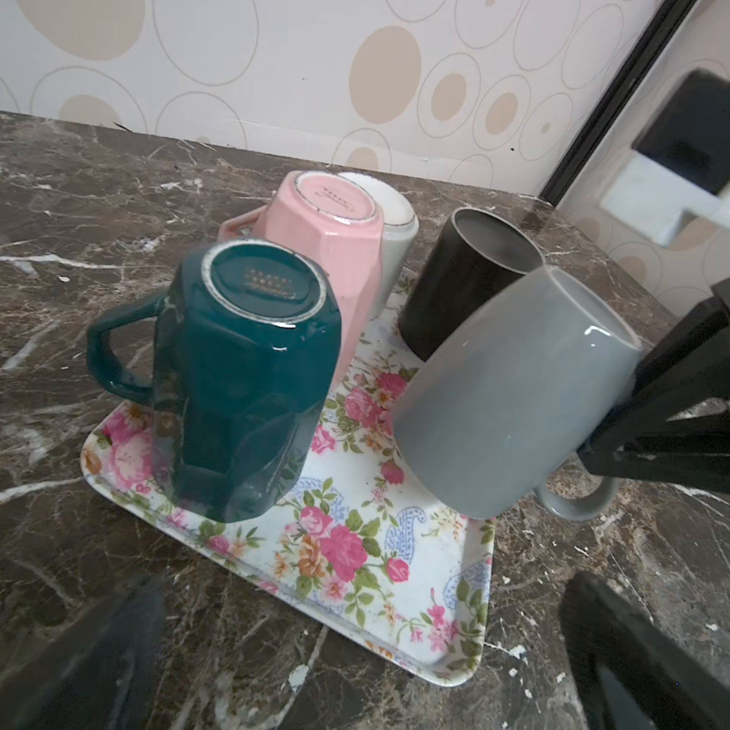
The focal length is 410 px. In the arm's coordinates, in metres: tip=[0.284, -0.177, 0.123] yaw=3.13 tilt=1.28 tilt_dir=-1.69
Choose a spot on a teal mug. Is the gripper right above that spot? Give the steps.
Teal mug: at (246, 315)
Going straight down, the gripper lands at: (265, 699)
Offset right in the picture ≈ -0.041 m
Offset up in the picture ≈ 0.080 m
Picture right, in the arm's axes = (cos(yaw), sin(yaw)) = (cos(3.13), sin(3.13)) = (-1.000, 0.012)
Picture up, in the arm's axes = (-sin(yaw), cos(yaw)) = (-0.012, -1.000)
Move = offset right * picture right + offset up * picture up = -0.041 * (-1.000, 0.012) + 0.080 * (-0.012, -1.000) = (0.040, -0.080) m
Target = tip + move = (0.284, -0.177) + (0.040, -0.080) = (0.324, -0.257) m
Length of the move = sqrt(0.040^2 + (-0.080)^2) = 0.089 m
Lined up (within 0.02 m)? 0.089 >= 0.02, so no
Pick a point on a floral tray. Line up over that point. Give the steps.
Floral tray: at (359, 549)
Going straight down, the gripper lands at: (265, 699)
Offset right in the picture ≈ 0.040 m
Offset up in the picture ≈ 0.062 m
Picture right, in the arm's axes = (cos(yaw), sin(yaw)) = (cos(3.13), sin(3.13)) = (-1.000, 0.012)
Picture up, in the arm's axes = (-sin(yaw), cos(yaw)) = (-0.012, -1.000)
Move = offset right * picture right + offset up * picture up = 0.040 * (-1.000, 0.012) + 0.062 * (-0.012, -1.000) = (-0.041, -0.062) m
Target = tip + move = (0.284, -0.177) + (-0.041, -0.062) = (0.243, -0.239) m
Length of the move = sqrt((-0.041)^2 + (-0.062)^2) = 0.074 m
Lined up already (within 0.02 m)? 0.074 >= 0.02, so no
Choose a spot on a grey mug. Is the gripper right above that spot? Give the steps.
Grey mug: at (509, 396)
Going straight down, the gripper lands at: (265, 699)
Offset right in the picture ≈ 0.072 m
Offset up in the picture ≈ 0.085 m
Picture right, in the arm's axes = (cos(yaw), sin(yaw)) = (cos(3.13), sin(3.13)) = (-1.000, 0.012)
Picture up, in the arm's axes = (-sin(yaw), cos(yaw)) = (-0.012, -1.000)
Move = offset right * picture right + offset up * picture up = 0.072 * (-1.000, 0.012) + 0.085 * (-0.012, -1.000) = (-0.073, -0.084) m
Target = tip + move = (0.284, -0.177) + (-0.073, -0.084) = (0.211, -0.261) m
Length of the move = sqrt((-0.073)^2 + (-0.084)^2) = 0.111 m
Lined up (within 0.02 m)? 0.111 >= 0.02, so no
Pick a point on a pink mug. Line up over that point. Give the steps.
Pink mug: at (323, 216)
Going straight down, the gripper lands at: (265, 699)
Offset right in the picture ≈ -0.018 m, after correcting for the viewing angle (in raw pixels, the point is right of the landing spot)
Offset up in the picture ≈ 0.161 m
Picture right, in the arm's axes = (cos(yaw), sin(yaw)) = (cos(3.13), sin(3.13)) = (-1.000, 0.012)
Picture up, in the arm's axes = (-sin(yaw), cos(yaw)) = (-0.012, -1.000)
Move = offset right * picture right + offset up * picture up = -0.018 * (-1.000, 0.012) + 0.161 * (-0.012, -1.000) = (0.016, -0.161) m
Target = tip + move = (0.284, -0.177) + (0.016, -0.161) = (0.300, -0.338) m
Length of the move = sqrt(0.016^2 + (-0.161)^2) = 0.162 m
Lined up already (within 0.02 m)? 0.162 >= 0.02, so no
